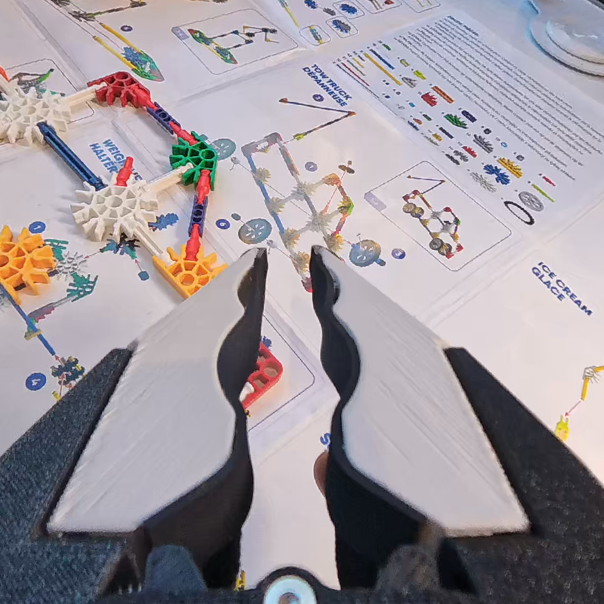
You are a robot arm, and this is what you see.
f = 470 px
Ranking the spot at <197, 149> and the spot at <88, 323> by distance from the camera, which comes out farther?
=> The spot at <197, 149>.
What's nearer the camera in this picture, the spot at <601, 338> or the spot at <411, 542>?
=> The spot at <411, 542>.
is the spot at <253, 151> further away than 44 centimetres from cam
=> Nope.
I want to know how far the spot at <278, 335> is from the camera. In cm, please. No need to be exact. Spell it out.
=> Twenty centimetres.
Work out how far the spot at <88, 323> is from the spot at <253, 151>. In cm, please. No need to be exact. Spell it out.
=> Thirteen centimetres.
